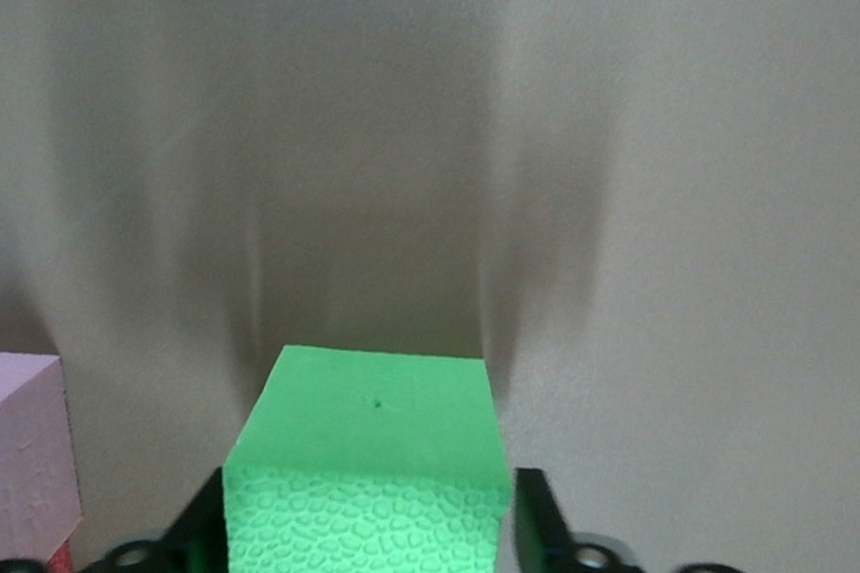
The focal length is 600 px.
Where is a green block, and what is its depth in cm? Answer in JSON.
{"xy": [369, 478], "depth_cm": 12.7}
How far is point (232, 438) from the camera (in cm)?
18.7
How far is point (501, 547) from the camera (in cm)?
19.8
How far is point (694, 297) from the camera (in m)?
0.17
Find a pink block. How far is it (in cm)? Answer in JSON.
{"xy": [0, 498], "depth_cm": 15.4}
